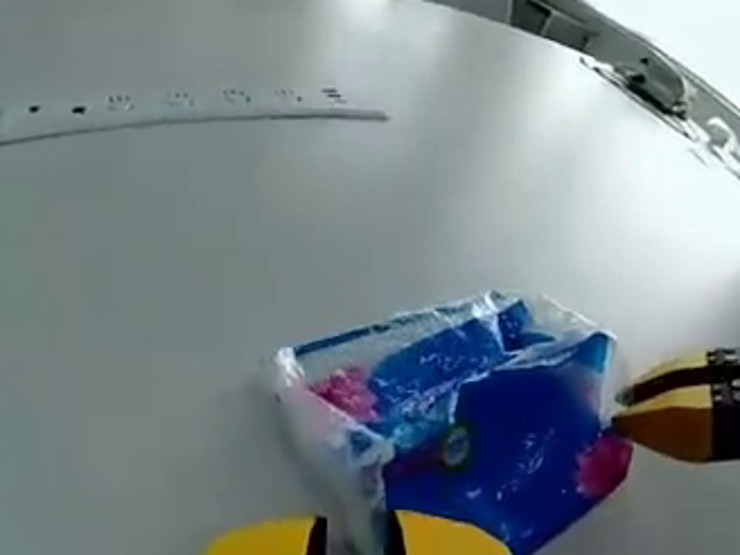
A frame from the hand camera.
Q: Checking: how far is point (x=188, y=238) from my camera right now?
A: 20.6 cm.
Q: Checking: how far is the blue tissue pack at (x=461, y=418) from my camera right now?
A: 15.6 cm.
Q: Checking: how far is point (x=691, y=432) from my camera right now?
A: 14.9 cm.
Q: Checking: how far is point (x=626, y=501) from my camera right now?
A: 17.3 cm.
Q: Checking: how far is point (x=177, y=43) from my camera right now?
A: 37.2 cm.
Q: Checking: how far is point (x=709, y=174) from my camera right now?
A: 78.1 cm.
